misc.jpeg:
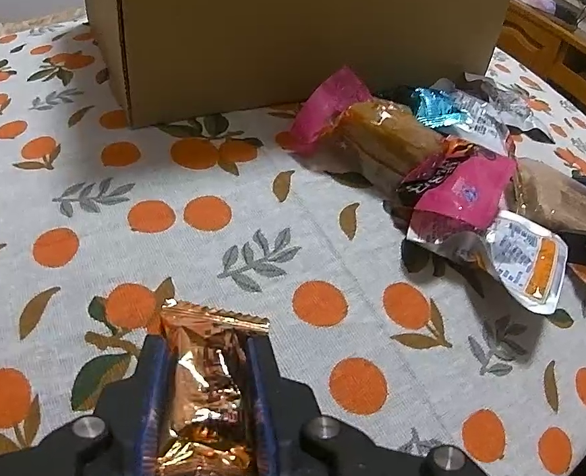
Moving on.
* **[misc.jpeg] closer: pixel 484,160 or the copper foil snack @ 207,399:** copper foil snack @ 207,399
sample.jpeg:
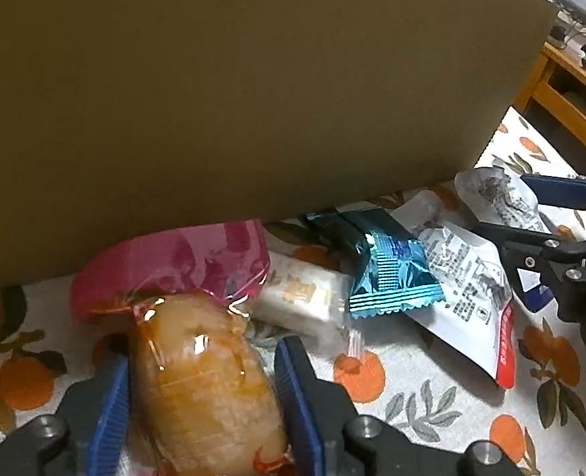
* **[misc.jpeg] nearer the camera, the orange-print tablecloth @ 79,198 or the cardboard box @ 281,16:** orange-print tablecloth
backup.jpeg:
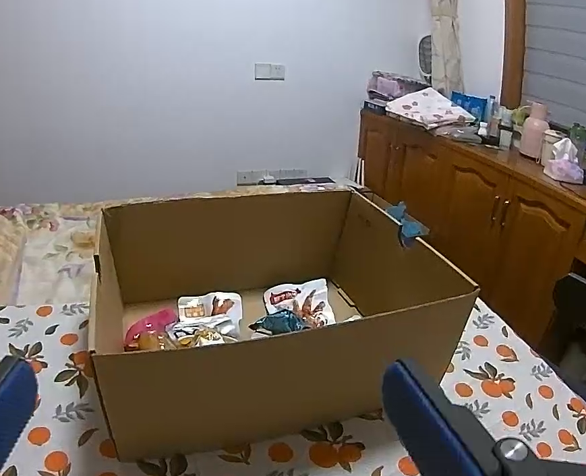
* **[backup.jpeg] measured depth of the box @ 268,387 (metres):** 0.27
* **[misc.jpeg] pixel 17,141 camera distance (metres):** 0.19
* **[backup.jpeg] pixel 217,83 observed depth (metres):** 2.01
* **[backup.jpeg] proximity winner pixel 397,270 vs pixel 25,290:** pixel 397,270
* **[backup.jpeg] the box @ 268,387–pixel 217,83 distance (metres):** 1.99
